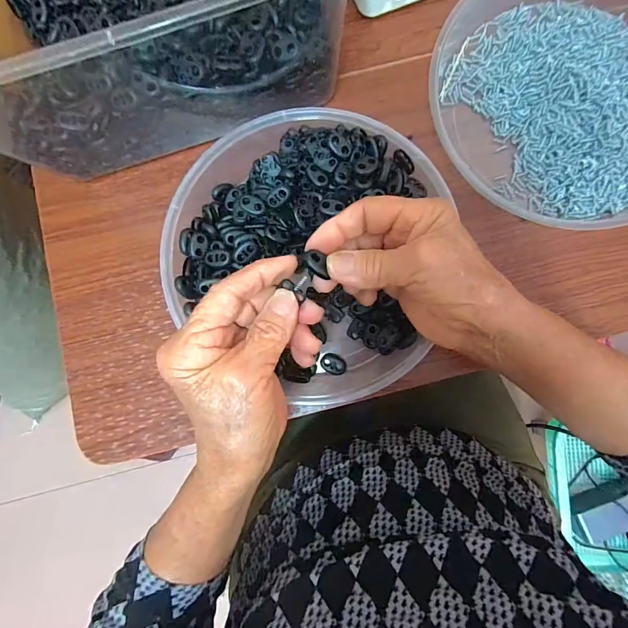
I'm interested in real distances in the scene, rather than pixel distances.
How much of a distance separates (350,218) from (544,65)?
238mm

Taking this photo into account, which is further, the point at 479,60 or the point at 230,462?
the point at 479,60

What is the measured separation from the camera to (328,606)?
0.224 m

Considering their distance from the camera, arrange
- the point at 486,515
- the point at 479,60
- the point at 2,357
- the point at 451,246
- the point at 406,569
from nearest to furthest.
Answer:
the point at 451,246
the point at 406,569
the point at 486,515
the point at 479,60
the point at 2,357

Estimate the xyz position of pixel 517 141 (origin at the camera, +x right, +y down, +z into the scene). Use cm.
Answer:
(18.1, -15.3, 30.4)

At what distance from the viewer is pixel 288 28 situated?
26.9 centimetres

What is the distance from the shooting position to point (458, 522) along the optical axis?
273 mm

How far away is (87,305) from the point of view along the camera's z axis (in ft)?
1.103

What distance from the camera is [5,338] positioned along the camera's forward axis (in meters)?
0.584

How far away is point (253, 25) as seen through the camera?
0.252m

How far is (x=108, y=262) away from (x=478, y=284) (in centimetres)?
30.4

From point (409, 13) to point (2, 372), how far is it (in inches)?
29.07

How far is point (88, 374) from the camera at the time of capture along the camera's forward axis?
33.5cm

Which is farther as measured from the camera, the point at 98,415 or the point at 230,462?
the point at 98,415

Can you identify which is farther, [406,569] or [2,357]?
[2,357]

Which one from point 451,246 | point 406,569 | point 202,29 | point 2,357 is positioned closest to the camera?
point 451,246

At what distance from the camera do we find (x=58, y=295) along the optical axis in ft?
1.111

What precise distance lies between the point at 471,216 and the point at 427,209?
133 millimetres

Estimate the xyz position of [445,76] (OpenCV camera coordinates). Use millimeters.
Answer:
(119, -214, 312)

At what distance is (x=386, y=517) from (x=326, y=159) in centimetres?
27.4

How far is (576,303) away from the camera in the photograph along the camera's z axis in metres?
0.295

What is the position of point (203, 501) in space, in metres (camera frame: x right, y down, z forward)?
(-0.060, 0.104, 0.219)

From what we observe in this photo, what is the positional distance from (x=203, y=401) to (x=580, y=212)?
0.324 m
